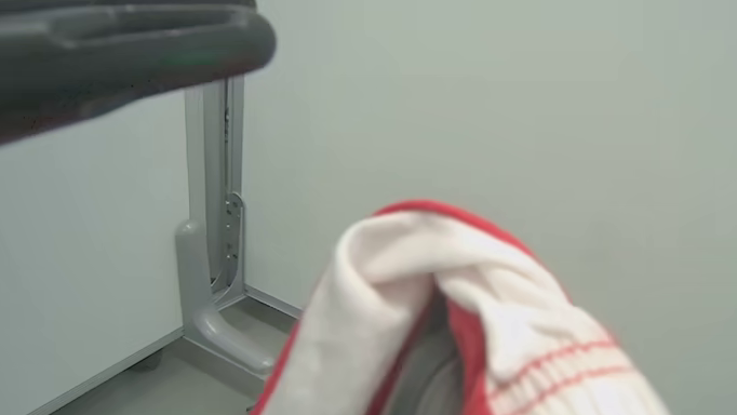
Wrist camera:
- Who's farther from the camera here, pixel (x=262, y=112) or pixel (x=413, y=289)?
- pixel (x=262, y=112)
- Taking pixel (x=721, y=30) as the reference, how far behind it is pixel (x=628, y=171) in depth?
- ~3.4 inches
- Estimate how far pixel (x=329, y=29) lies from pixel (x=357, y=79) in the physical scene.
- ~2.8 inches
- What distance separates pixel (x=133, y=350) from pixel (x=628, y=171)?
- ~26.2 inches
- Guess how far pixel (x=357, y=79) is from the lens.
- ~27.5 inches
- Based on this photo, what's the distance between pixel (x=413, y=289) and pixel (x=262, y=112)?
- ~29.5 inches
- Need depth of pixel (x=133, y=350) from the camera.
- ~29.8 inches
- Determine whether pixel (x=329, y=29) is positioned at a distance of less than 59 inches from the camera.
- yes
